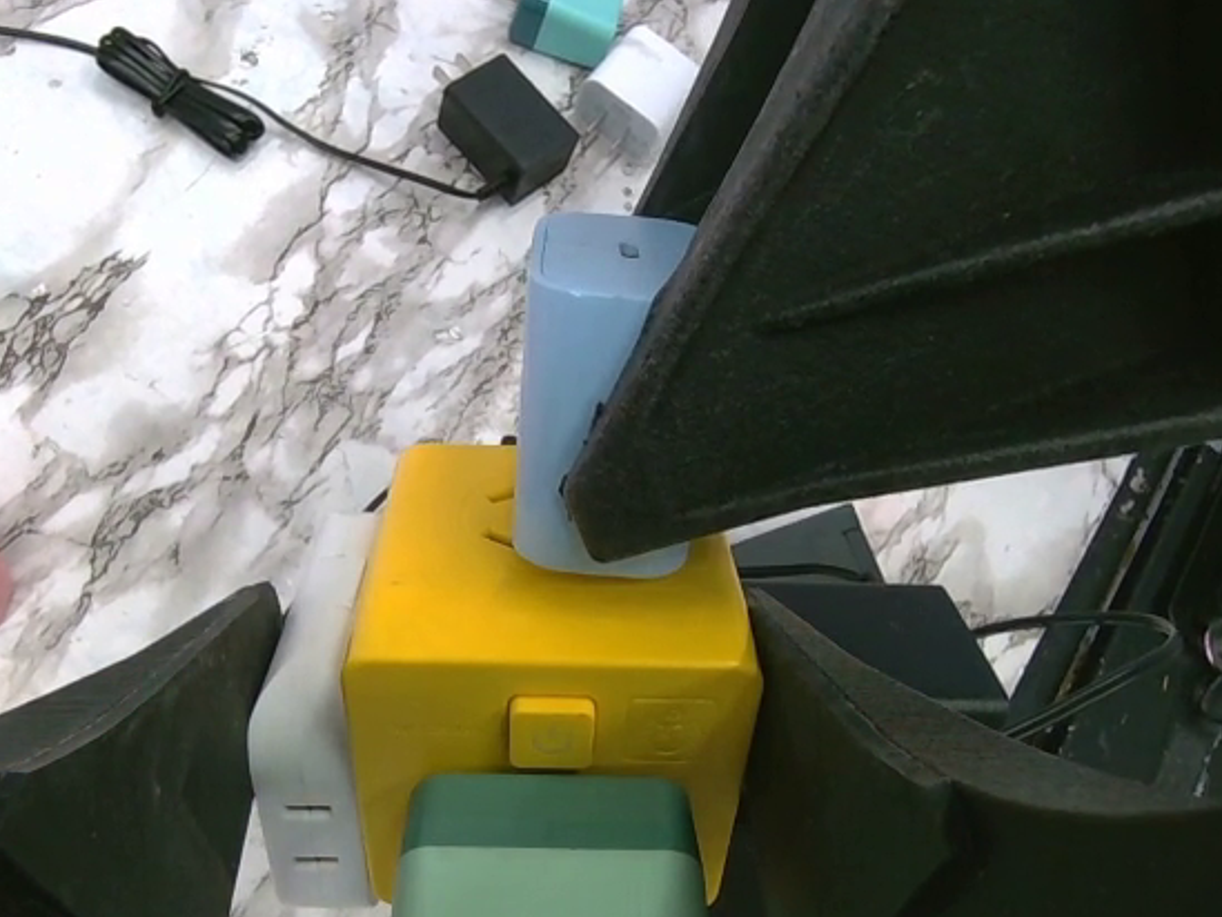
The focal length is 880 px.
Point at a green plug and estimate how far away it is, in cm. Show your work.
Position in the image: (546, 893)
Endpoints: (395, 898), (702, 898)
Size in pixels = 702 − 395 = 307 px
Real size ≈ 4.0 cm
Depth = focal length × real size ÷ size in pixels = 880 × 4.0 ÷ 307 = 11.5 cm
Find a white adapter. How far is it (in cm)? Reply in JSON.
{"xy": [308, 782], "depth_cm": 13.1}
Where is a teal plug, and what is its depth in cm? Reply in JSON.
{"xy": [568, 1], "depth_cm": 37.6}
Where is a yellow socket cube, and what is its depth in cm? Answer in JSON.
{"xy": [546, 626], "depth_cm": 12.2}
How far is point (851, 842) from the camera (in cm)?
8.9
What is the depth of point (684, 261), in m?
0.100
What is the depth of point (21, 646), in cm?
27.7
